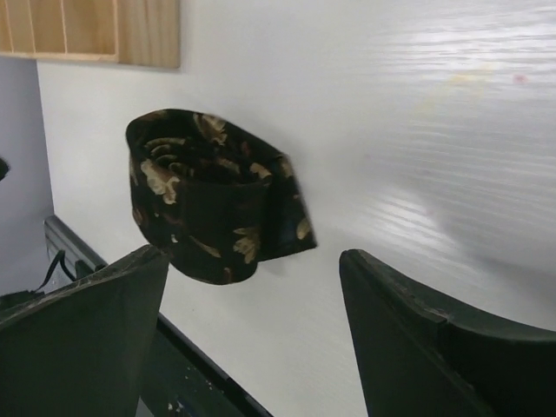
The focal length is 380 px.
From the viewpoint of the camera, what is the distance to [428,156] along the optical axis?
0.550ft

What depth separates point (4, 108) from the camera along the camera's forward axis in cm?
60.0

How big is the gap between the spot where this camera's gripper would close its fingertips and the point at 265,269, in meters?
0.113

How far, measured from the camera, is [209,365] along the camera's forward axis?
35.1 cm

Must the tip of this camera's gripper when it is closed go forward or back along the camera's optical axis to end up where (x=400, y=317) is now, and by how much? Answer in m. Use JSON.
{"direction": "back", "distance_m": 0.060}

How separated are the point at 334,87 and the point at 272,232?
90 millimetres

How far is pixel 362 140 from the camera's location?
189mm

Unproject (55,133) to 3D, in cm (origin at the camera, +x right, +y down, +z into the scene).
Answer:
(-34.8, -11.8, 56.4)

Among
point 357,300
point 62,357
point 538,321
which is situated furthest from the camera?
point 538,321

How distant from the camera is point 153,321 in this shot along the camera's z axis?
0.426ft

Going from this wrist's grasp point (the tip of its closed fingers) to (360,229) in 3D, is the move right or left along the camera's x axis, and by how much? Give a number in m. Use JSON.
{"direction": "right", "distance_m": 0.054}

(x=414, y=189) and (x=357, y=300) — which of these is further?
(x=414, y=189)

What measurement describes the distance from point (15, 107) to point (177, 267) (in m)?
0.587

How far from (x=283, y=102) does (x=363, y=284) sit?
0.447 feet

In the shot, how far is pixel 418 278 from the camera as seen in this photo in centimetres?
18.1

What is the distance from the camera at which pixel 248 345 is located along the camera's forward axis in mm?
292

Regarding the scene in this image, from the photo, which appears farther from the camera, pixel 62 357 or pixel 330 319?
pixel 330 319

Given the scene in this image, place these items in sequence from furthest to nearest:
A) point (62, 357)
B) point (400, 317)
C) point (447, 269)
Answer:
1. point (447, 269)
2. point (400, 317)
3. point (62, 357)

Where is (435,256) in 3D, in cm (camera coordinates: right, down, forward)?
(7.1, 2.2, 17.4)

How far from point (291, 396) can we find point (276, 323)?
0.054 meters

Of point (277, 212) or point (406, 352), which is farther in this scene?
point (277, 212)

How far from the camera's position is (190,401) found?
0.382 meters

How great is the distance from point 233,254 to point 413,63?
0.132m

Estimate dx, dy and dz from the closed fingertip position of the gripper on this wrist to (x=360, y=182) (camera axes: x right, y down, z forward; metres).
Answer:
(0.052, -0.031, 0.045)

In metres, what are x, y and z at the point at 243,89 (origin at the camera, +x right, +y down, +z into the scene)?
(-0.023, -0.078, 0.244)

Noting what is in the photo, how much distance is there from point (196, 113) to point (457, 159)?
17.1 cm

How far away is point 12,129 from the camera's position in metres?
0.616
